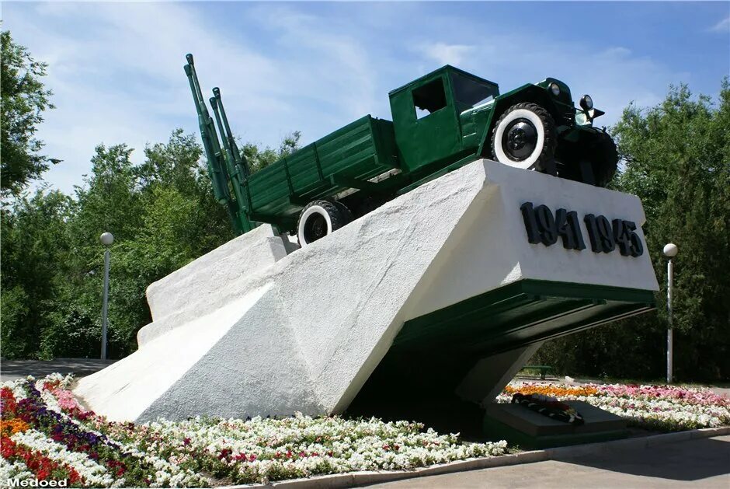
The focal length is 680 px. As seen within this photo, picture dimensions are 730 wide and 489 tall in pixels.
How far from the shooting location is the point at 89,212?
143 ft

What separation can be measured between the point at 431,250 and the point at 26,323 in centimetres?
3190

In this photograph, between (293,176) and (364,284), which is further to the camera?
(293,176)

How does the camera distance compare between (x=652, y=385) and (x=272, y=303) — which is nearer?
(x=272, y=303)

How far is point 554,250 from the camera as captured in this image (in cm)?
909

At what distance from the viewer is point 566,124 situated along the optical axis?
1030cm

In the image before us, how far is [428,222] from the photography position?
30.5ft

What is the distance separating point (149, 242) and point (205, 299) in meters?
23.7

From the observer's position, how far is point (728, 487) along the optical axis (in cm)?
727

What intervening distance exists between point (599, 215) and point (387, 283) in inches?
128

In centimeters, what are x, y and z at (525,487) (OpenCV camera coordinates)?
(168, 254, 711)

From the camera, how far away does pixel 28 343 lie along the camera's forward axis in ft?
115

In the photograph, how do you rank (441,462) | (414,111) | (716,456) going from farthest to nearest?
(414,111), (716,456), (441,462)

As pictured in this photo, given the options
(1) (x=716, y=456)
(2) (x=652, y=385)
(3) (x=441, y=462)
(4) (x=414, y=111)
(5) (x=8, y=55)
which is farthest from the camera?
(5) (x=8, y=55)

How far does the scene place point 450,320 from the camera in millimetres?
9586

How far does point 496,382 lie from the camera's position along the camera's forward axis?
1280 centimetres

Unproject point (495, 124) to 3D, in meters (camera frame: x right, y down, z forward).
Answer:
(1.93, -1.77, 10.02)

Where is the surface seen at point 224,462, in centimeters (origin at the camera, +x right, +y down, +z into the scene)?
(-143, 222, 690)

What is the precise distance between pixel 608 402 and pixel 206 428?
900 centimetres

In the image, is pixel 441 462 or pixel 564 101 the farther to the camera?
pixel 564 101

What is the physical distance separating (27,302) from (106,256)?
48.6 ft

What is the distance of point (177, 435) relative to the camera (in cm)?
820

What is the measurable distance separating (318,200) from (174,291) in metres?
4.43
